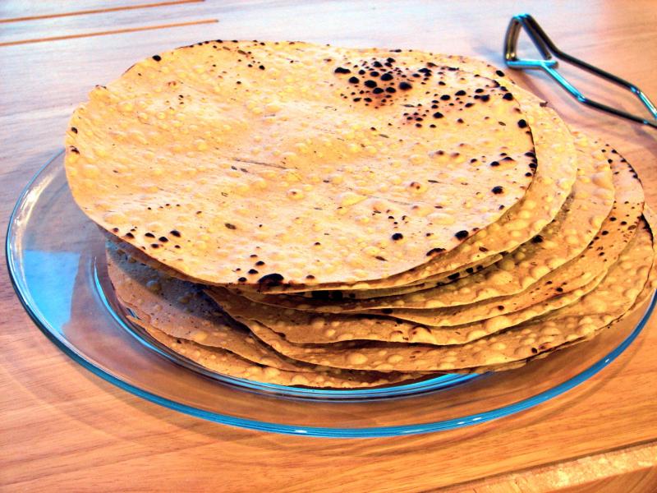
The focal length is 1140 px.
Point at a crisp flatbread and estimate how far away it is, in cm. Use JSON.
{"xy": [295, 160], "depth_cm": 44.2}
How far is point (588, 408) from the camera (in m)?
0.414
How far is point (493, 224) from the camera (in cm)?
40.9
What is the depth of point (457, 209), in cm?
40.9
